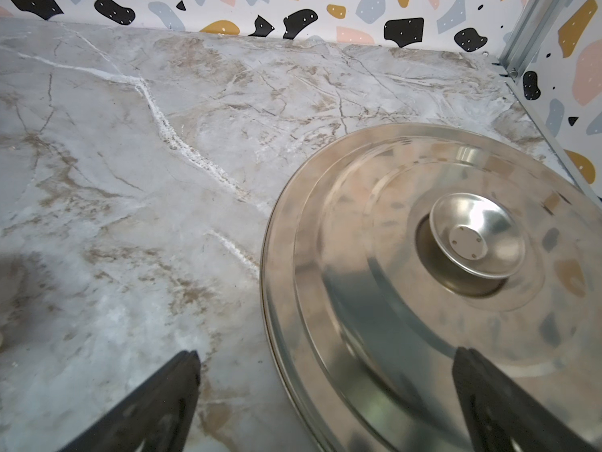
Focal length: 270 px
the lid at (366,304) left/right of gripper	right
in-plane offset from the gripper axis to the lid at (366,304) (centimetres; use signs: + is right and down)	(2.0, 2.3)
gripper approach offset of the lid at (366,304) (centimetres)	4.9
